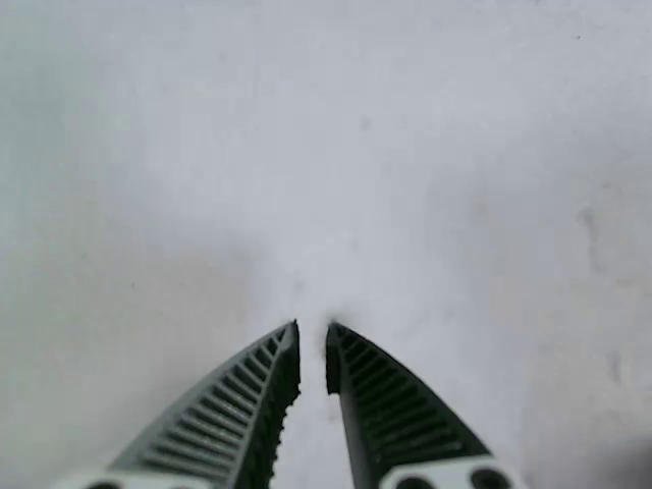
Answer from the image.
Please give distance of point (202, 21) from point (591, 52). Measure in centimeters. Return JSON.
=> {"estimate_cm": 15.5}
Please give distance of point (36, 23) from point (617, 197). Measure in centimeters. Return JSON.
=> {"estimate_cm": 23.2}
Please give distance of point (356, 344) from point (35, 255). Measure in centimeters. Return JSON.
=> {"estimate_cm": 12.0}
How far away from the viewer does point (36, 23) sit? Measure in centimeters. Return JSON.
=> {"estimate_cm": 17.5}
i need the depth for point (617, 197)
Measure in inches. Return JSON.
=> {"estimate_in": 7.1}
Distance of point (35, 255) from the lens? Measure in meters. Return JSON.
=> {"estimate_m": 0.164}
